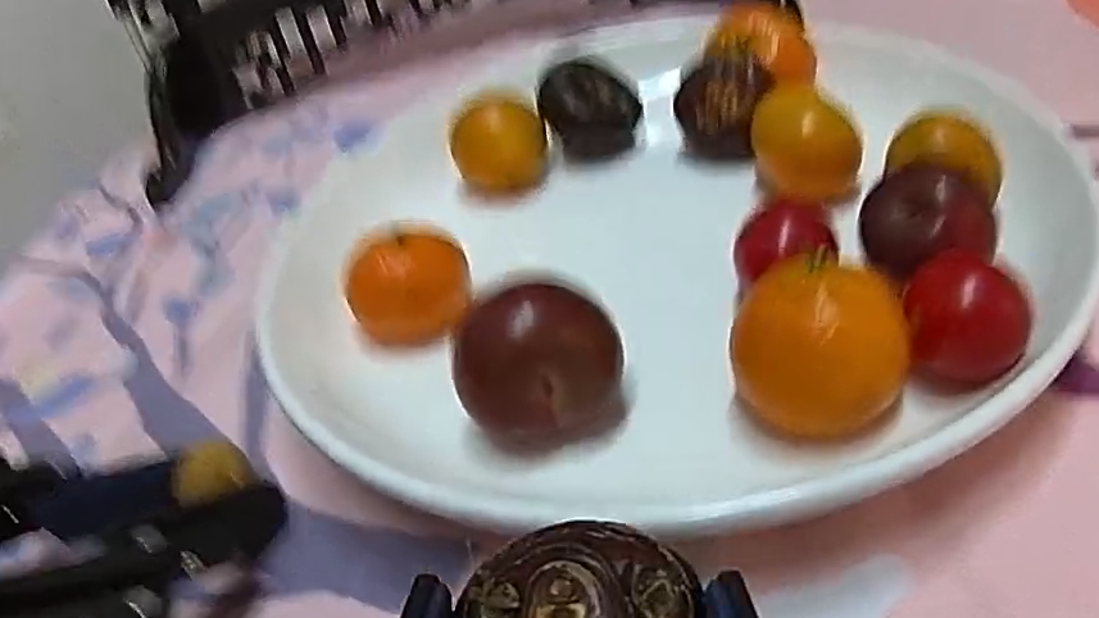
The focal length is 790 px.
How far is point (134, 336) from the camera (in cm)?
31.1
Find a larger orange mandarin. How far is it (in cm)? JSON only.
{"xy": [820, 337], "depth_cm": 16.0}
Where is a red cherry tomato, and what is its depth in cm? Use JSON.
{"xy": [968, 314], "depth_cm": 15.9}
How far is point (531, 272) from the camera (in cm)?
25.6
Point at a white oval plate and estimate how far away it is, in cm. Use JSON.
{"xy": [641, 227], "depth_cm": 26.0}
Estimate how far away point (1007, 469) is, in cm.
16.8
